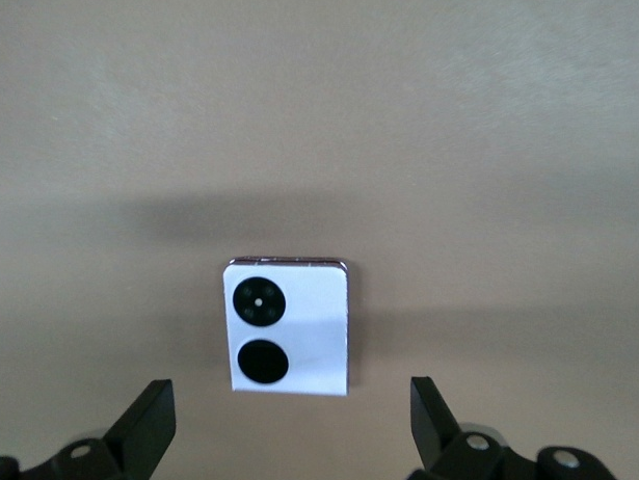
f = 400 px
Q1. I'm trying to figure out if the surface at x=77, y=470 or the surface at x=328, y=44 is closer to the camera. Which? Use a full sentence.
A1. Comparing the surface at x=77, y=470 with the surface at x=328, y=44, the nearer to the camera is the surface at x=77, y=470.

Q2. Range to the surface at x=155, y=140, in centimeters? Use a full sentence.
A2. The estimated depth of the surface at x=155, y=140 from the camera is 23.6 centimeters.

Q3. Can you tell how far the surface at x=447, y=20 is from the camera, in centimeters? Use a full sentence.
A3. The distance from the camera to the surface at x=447, y=20 is 20.4 centimeters.

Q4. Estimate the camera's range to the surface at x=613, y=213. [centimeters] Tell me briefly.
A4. The surface at x=613, y=213 sits 21.6 centimeters from the camera.

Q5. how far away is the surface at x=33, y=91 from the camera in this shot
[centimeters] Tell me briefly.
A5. The surface at x=33, y=91 is at a depth of 23.7 centimeters.

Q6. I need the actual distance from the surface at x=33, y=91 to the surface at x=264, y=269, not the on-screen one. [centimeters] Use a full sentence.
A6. In the real scene, the surface at x=33, y=91 and the surface at x=264, y=269 are separated by 17.5 centimeters, point to point.

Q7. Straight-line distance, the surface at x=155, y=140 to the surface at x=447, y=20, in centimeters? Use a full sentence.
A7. The direct distance between the surface at x=155, y=140 and the surface at x=447, y=20 works out to 17.4 centimeters.

